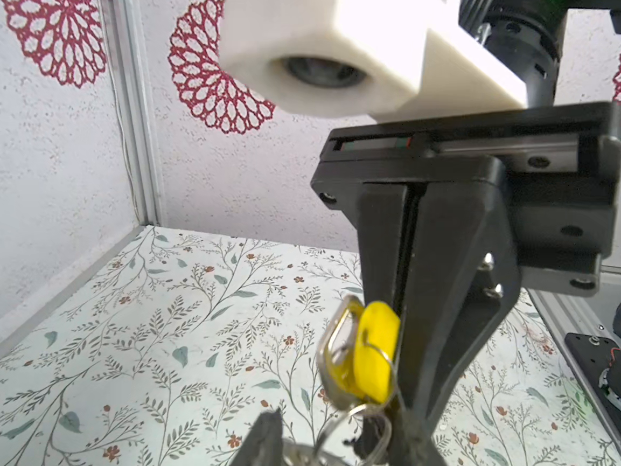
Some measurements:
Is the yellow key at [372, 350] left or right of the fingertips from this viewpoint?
right
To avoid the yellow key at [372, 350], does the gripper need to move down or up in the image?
down
